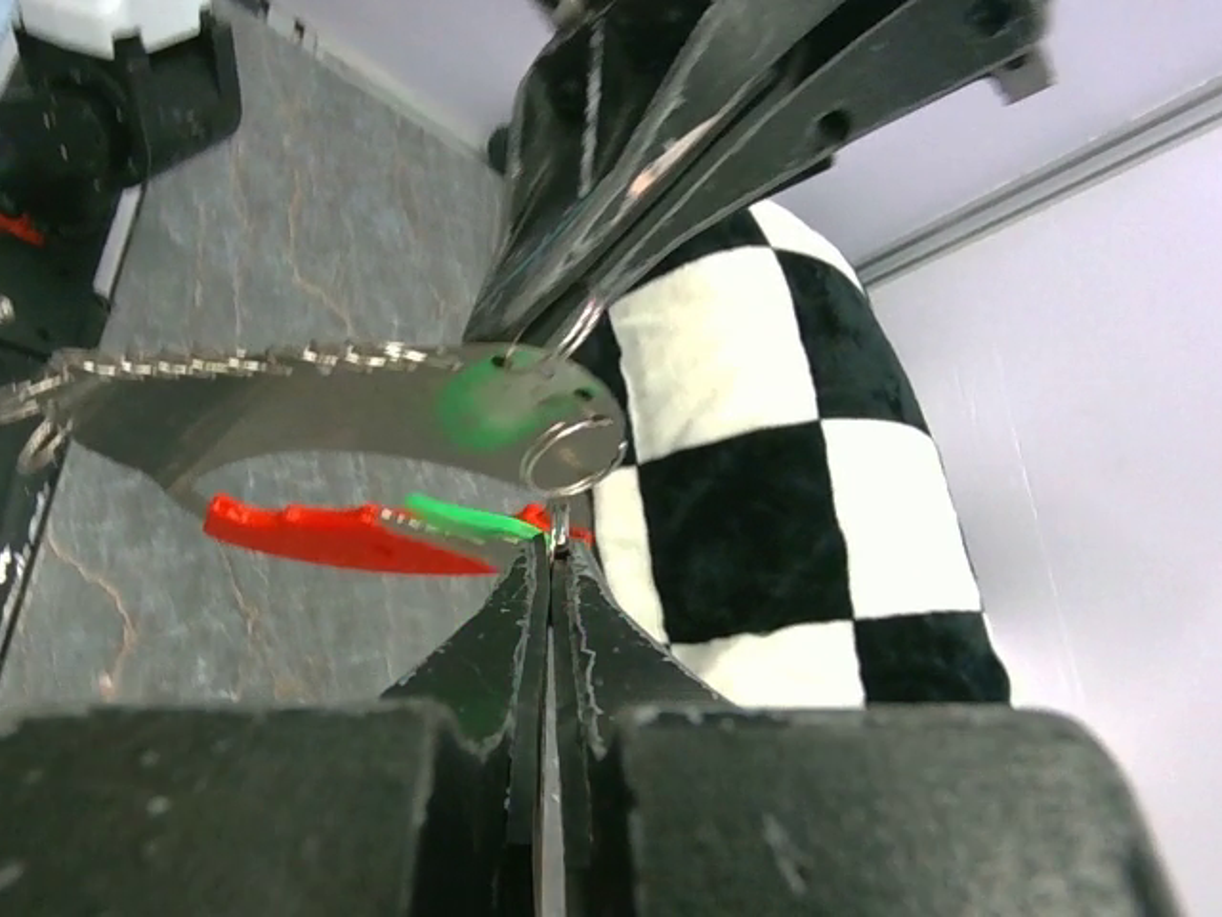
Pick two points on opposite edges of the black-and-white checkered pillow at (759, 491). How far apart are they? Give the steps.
Real size ≈ 28.8 cm
Opposite edges: (597, 542), (931, 438)
Size in the image = √((931 − 597)² + (542 − 438)²) = 350 px
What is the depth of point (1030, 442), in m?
0.790
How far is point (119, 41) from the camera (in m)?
0.339
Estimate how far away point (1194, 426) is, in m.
0.696
